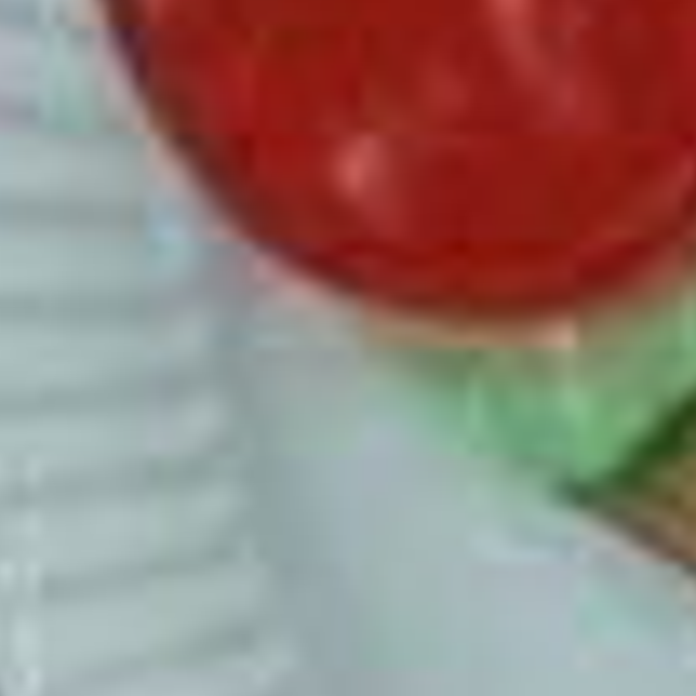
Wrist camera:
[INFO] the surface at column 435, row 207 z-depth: 14.0cm.
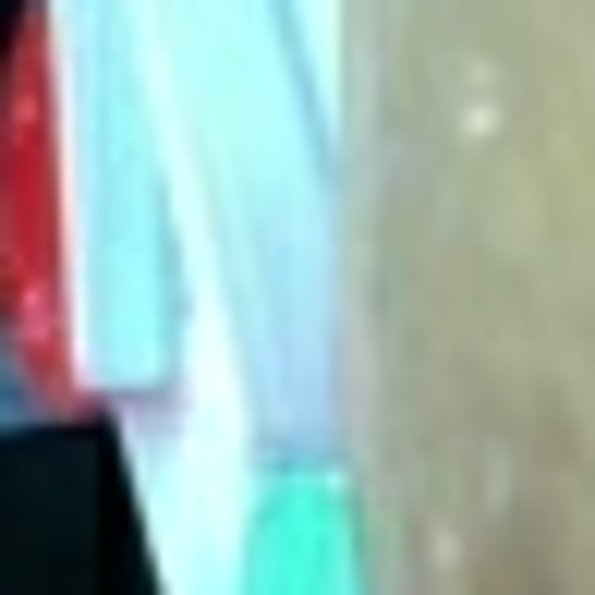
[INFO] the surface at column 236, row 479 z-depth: 24.1cm.
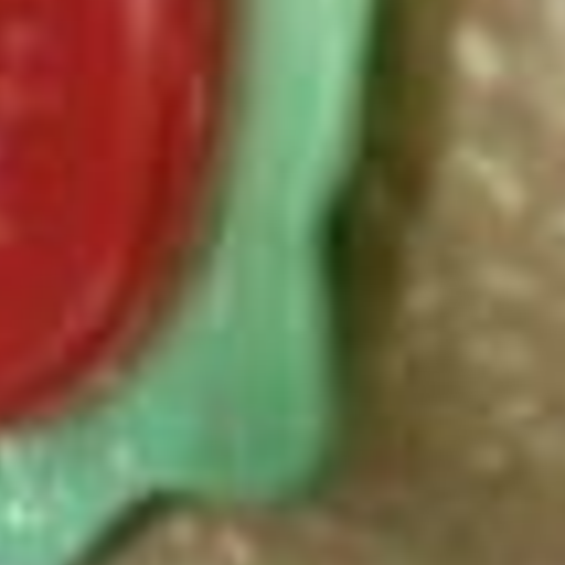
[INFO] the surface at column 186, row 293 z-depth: 10.1cm.
